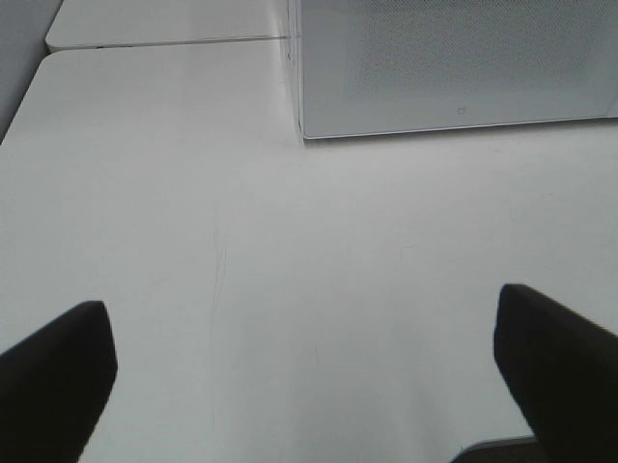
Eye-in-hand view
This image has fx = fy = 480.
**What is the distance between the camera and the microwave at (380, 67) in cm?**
46.4 centimeters

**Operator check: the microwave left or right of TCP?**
right

